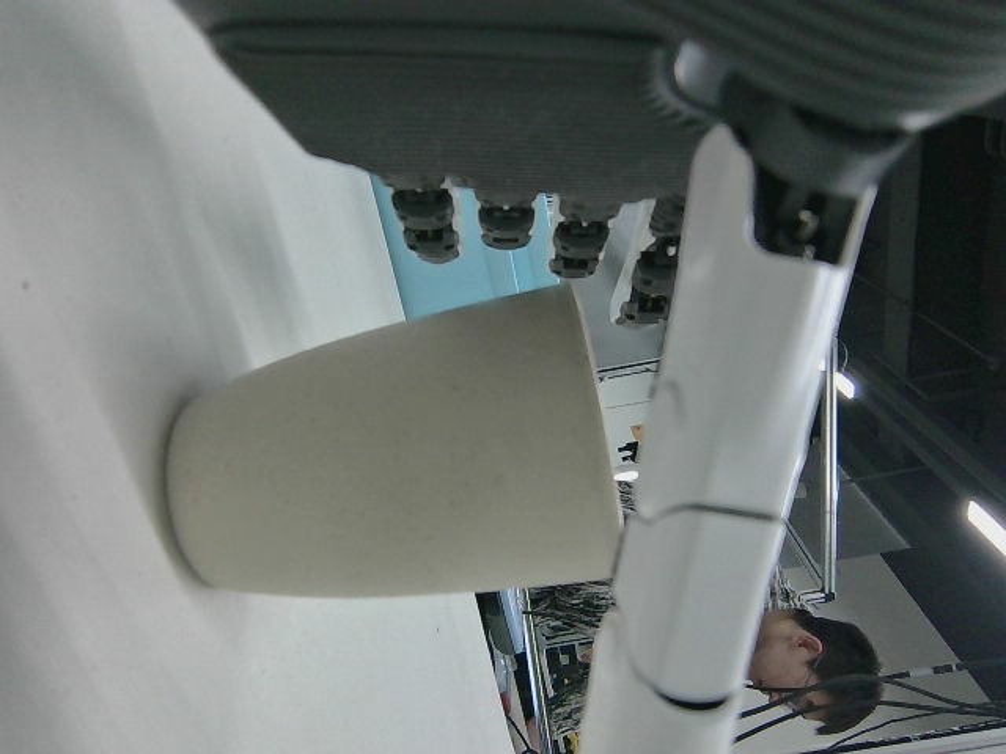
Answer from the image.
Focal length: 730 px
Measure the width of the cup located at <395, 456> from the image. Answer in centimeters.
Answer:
6.4 centimetres, roughly.
